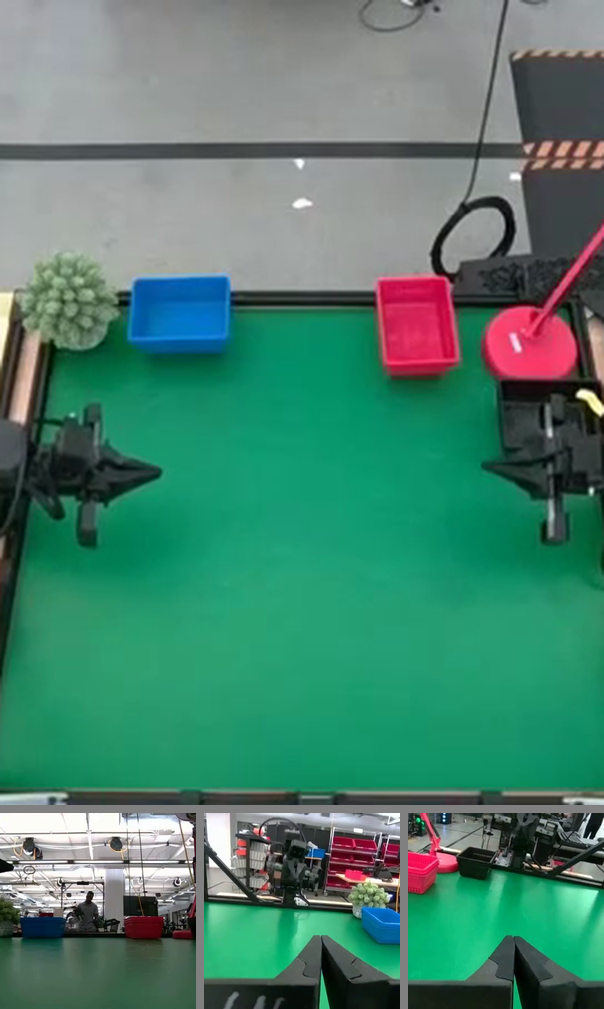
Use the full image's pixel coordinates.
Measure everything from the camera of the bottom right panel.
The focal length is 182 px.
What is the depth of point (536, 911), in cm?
47.3
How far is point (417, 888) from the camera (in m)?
0.444
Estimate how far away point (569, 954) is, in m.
0.350
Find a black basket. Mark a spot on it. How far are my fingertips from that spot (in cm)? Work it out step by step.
Where the fingertips would meet: at (512, 946), depth ≈ 11.0 cm
Black basket: at (476, 862), depth ≈ 55.1 cm
Ahead = object depth − fingertip depth = 55.1 − 11.0 = 44.1 cm
Right of the fingertips ≈ -6.8 cm
Down from the fingertips ≈ -18.0 cm
Distance = √(ahead² + right² + down²) = √(44.1² + (-6.8)² + (-18.0)²) = 48.1 cm
